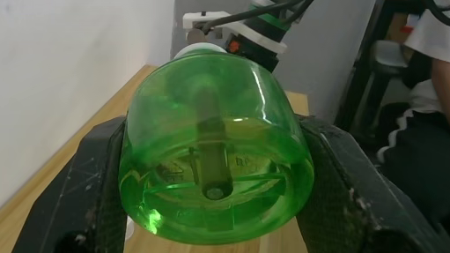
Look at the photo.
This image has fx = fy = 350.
Input: How far should the jaws open to grab the green bottle, in mm?
Output: About 40 millimeters.
Input: Depth reading at the green bottle, in mm?
Output: About 73 millimeters.
